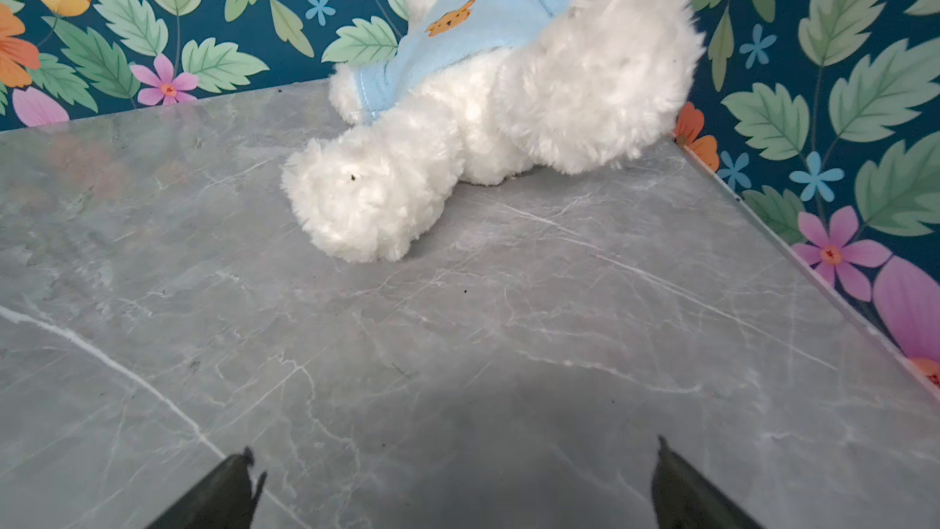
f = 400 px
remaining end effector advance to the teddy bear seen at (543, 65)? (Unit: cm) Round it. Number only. 12
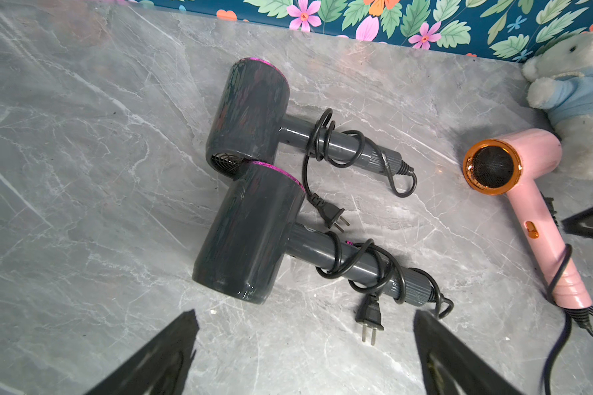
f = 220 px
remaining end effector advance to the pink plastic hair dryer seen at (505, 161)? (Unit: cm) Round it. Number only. 24
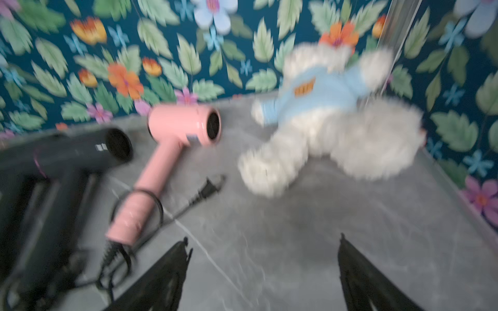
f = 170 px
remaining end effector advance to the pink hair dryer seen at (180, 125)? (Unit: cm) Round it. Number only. 22
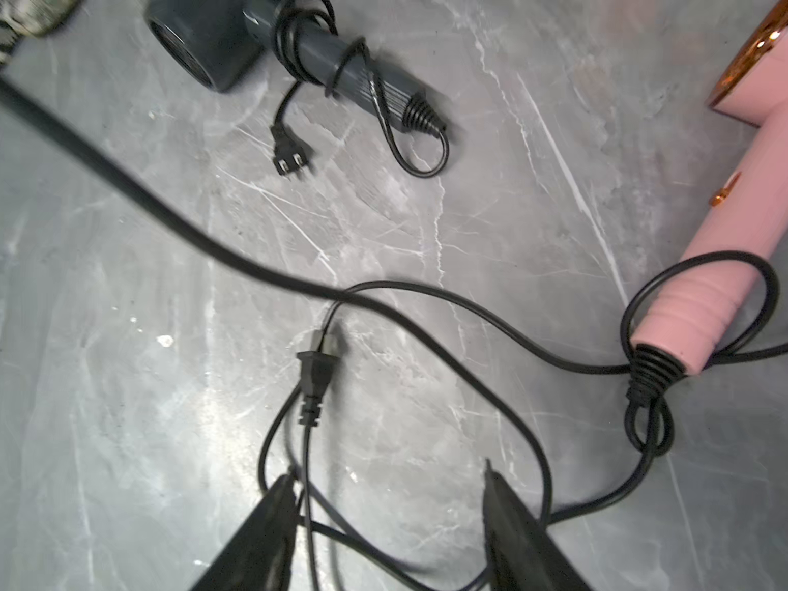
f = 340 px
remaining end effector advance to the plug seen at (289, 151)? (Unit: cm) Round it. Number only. 24
